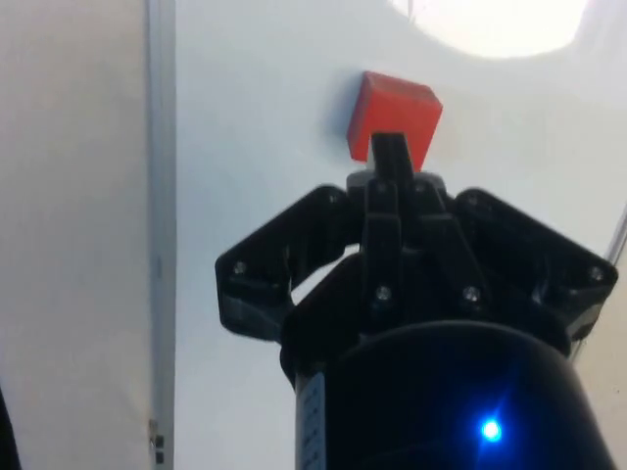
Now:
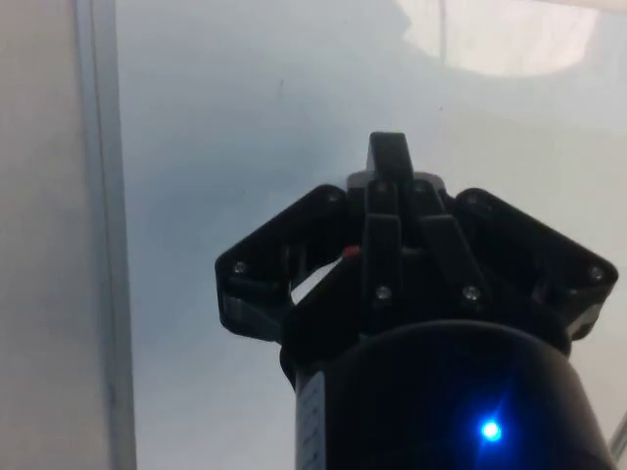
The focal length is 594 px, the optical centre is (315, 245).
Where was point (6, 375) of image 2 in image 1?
[71, 248]
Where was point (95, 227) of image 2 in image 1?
[151, 112]
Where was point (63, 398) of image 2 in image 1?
[116, 271]
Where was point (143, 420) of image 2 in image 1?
[182, 293]
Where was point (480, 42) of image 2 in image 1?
out of view
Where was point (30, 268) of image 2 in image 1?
[98, 149]
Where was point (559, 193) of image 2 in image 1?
[520, 84]
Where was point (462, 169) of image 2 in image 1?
[442, 62]
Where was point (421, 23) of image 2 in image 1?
out of view
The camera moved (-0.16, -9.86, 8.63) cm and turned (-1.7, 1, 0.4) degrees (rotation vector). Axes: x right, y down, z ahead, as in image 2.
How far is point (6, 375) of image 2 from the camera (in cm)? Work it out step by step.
Same point in image 1: (71, 248)
Lens distortion: small
Without the rotation = (71, 248) rotated by (1.7, -1, -0.4) degrees = (59, 232)
Shift in y = 232 - 375 = -143 px
Pixels from centre = 232 - 245 = -13 px
Depth = (focal length · move down - pixels from centre · move ahead) / shift = (594 · (-9.86) - (-13) · 8.63) / (-143) = (-5856.84 - (-112.19)) / (-143) = -5744.65 / (-143) = 40.2 cm
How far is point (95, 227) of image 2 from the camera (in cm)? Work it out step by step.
Same point in image 1: (151, 112)
Lens distortion: small
Without the rotation = (151, 112) rotated by (1.7, -1, -0.4) degrees = (138, 94)
Shift in y = 94 - 227 = -133 px
Pixels from centre = 94 - 245 = -151 px
Depth = (focal length · move down - pixels from centre · move ahead) / shift = (594 · (-9.86) - (-151) · 8.63) / (-133) = (-5856.84 - (-1303.13)) / (-133) = -4553.71 / (-133) = 34.2 cm
